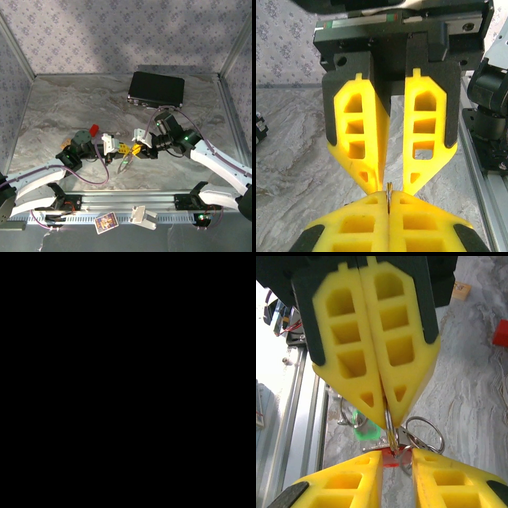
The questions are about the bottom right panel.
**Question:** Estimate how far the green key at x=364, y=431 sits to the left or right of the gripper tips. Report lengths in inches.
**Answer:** left 1.7 inches

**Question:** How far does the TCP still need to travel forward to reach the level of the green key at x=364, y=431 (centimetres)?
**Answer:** 16.0 centimetres

